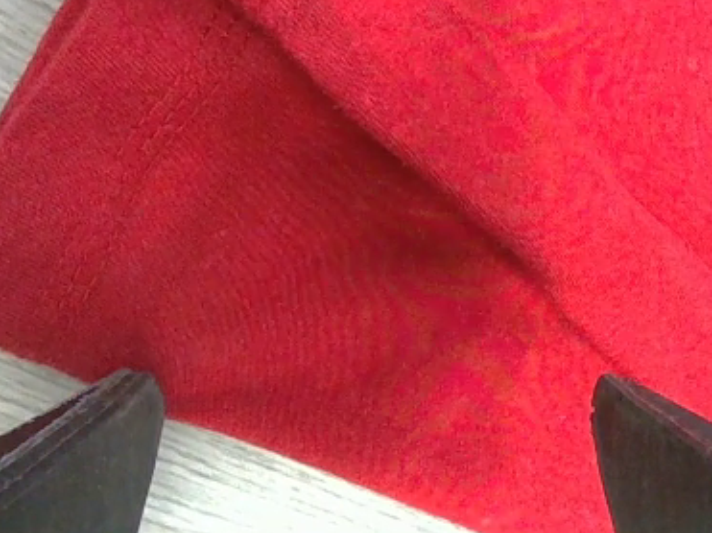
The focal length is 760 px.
Query: Q: how far are the fingertips from the red cloth seen at (386, 142) (centimeters)? Round it. Reply in plain English.
Result: The gap is 5 centimetres.
